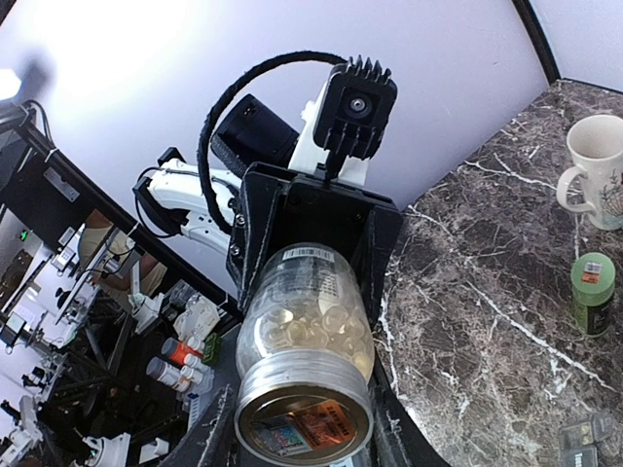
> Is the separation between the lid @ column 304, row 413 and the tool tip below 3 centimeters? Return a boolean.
true
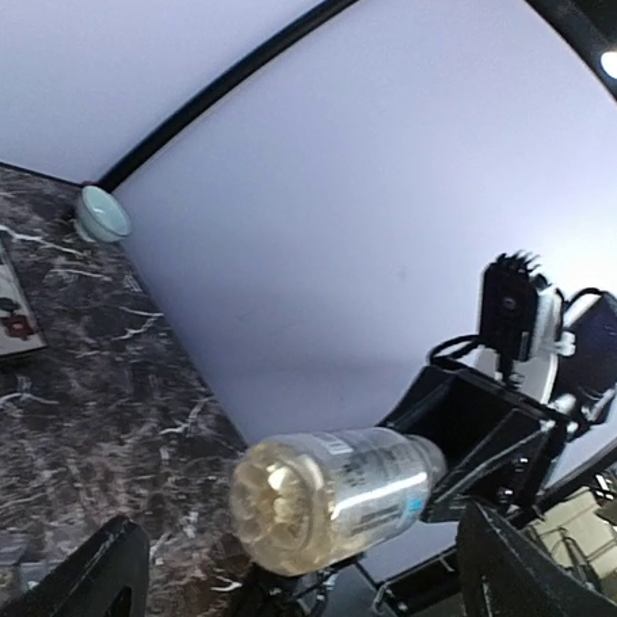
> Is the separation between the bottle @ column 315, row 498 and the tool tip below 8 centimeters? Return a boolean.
true
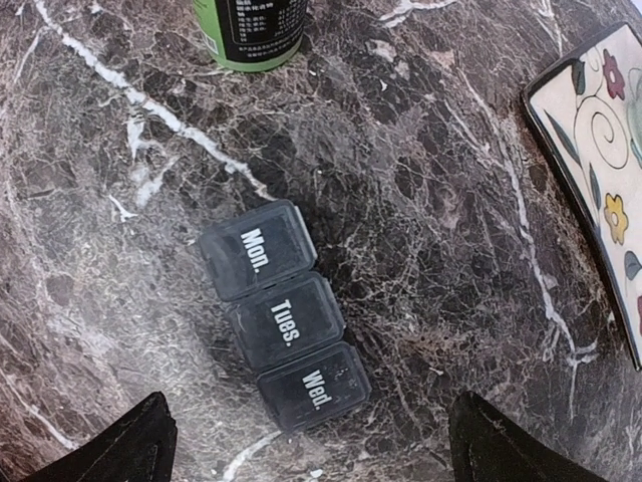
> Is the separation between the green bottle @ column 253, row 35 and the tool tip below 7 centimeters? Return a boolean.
false
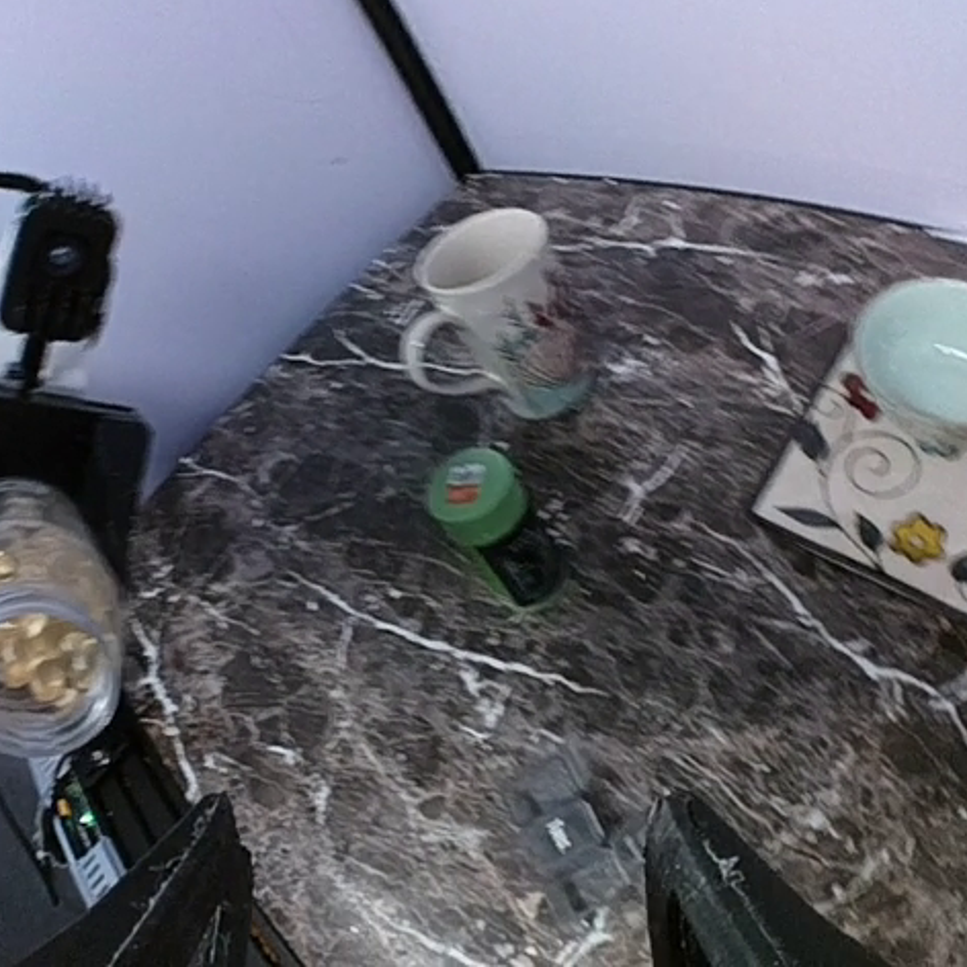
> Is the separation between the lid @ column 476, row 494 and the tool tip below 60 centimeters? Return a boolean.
true
